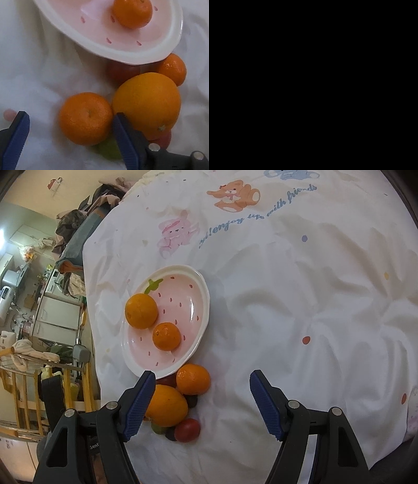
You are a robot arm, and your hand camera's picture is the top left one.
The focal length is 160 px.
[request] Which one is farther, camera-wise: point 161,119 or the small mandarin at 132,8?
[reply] the small mandarin at 132,8
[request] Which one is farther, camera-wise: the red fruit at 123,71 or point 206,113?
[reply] point 206,113
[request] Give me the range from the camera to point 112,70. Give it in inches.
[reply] 6.1 inches
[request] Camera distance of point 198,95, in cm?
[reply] 19.5 centimetres
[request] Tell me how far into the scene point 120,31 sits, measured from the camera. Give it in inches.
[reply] 6.6 inches
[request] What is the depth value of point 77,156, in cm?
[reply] 13.4 centimetres
